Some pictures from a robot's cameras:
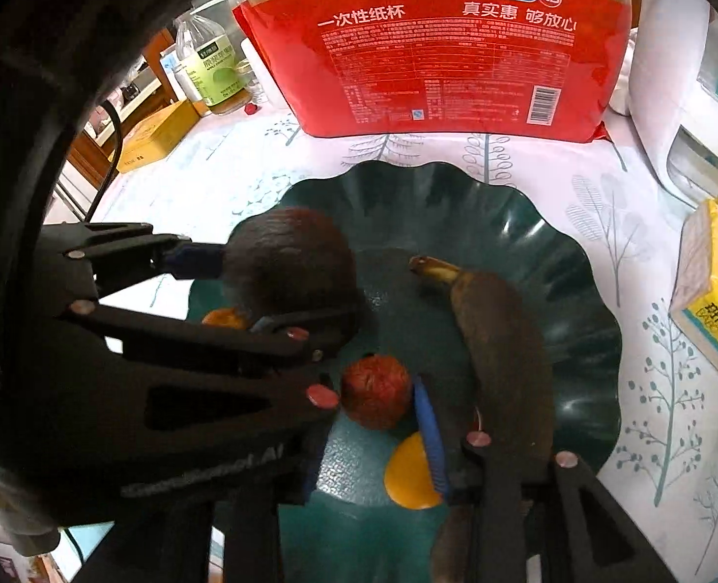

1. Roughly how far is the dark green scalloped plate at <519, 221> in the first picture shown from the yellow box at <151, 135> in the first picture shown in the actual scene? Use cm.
46.9 centimeters
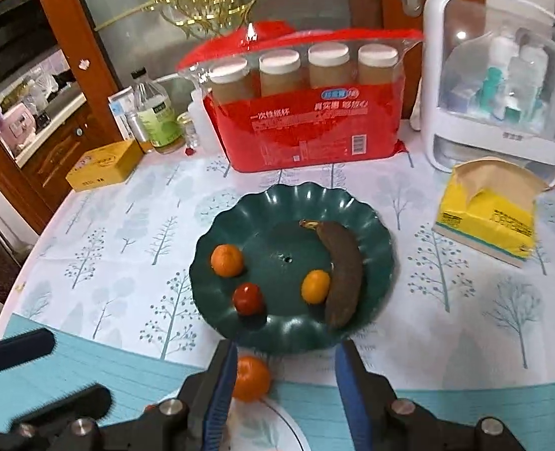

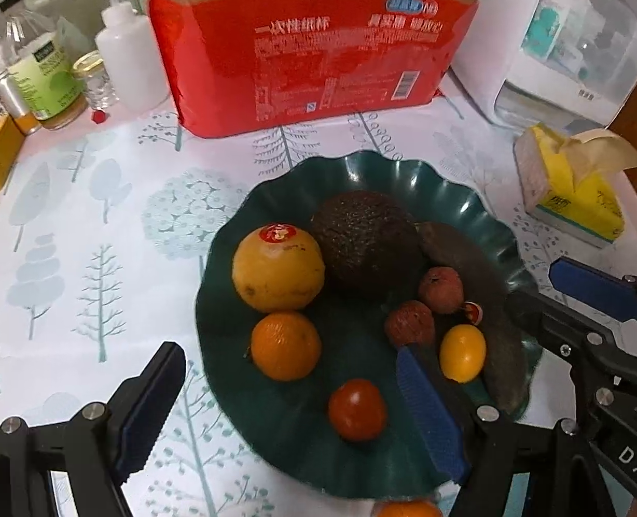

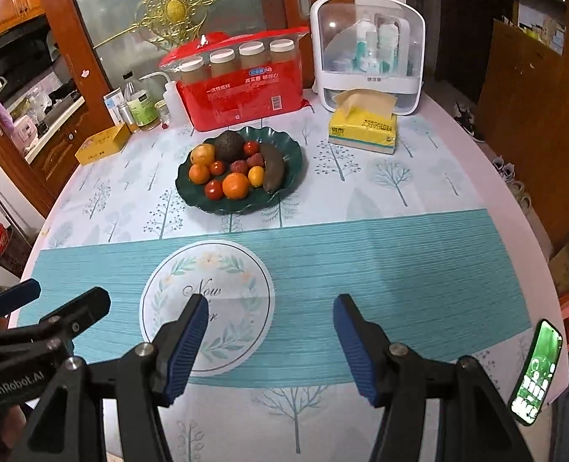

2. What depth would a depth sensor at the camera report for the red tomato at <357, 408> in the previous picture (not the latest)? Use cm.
15.9 centimeters
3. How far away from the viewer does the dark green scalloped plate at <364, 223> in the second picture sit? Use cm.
37.4 centimeters
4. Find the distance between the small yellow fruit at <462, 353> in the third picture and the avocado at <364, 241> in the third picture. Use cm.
9.3 centimeters
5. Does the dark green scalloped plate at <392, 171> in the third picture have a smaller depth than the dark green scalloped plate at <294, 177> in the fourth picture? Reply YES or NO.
YES
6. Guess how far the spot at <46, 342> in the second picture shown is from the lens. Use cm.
14.7 centimeters
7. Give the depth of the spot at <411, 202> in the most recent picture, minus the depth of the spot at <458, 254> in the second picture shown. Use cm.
5.9 centimeters
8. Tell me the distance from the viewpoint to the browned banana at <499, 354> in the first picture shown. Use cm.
10.8 centimeters
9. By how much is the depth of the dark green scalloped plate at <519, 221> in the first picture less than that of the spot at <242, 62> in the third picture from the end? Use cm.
23.4 centimeters
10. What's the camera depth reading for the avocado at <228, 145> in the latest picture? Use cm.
45.1 centimeters
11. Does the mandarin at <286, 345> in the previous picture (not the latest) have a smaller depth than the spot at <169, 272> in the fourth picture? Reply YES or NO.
YES
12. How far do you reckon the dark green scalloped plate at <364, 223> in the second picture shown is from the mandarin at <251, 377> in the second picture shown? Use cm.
22.7 centimeters
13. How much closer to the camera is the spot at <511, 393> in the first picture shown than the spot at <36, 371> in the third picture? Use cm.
6.4 centimeters
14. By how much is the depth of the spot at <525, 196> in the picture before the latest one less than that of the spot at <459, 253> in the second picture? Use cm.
6.2 centimeters
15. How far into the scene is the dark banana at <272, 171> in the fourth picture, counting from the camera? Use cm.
41.9 centimeters
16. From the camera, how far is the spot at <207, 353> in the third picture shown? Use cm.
16.7 centimeters
